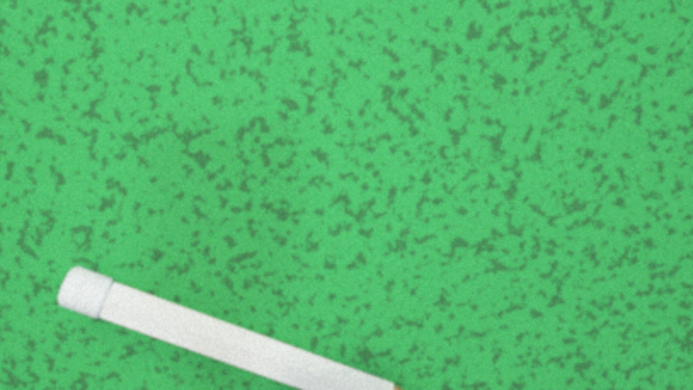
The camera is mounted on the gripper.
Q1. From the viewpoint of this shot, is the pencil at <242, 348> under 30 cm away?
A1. yes

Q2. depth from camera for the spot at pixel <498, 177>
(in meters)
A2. about 0.161 m

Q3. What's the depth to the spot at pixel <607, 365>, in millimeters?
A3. about 181 mm

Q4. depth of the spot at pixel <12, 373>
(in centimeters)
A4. about 16.4 cm

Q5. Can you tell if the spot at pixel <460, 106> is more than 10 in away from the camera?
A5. no

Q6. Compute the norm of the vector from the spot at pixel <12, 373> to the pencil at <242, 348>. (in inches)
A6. about 2.7 in

